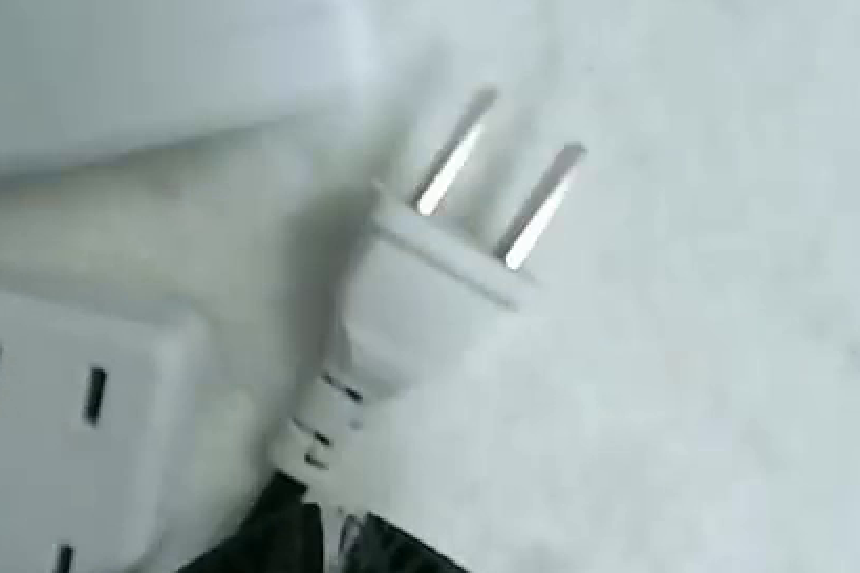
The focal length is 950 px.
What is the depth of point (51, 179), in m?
0.121
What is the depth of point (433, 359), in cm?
11.7
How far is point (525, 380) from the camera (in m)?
0.126
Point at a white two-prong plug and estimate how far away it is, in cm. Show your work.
Pixel: (426, 290)
Opposite edges: (350, 268), (492, 325)
Apparent span = √((492 − 350)² + (325 − 268)²) = 153 px
True span ≈ 1.9 cm
Depth = focal length × true span / apparent span = 950 × 1.9 / 153 = 11.8 cm
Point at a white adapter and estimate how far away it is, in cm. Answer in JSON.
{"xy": [57, 401], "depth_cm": 11.1}
